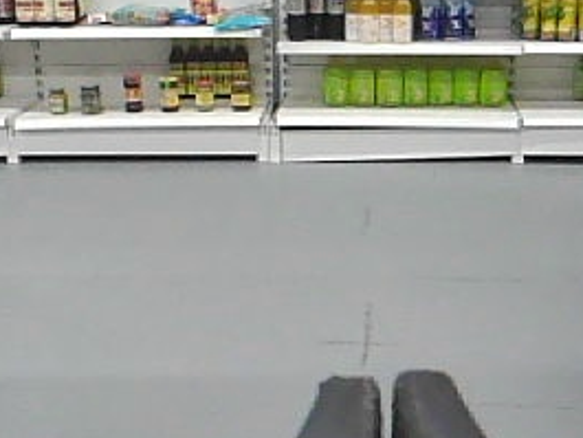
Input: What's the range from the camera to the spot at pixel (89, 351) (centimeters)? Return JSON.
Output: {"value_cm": 246.3}
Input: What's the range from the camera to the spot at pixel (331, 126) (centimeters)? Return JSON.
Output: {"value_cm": 389.0}
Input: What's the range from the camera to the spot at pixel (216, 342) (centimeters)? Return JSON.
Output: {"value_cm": 249.3}
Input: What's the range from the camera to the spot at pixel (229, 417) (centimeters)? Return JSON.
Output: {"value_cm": 215.7}
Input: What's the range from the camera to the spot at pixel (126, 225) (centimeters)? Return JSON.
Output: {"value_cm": 329.4}
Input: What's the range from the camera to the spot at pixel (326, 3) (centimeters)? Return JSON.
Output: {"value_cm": 391.7}
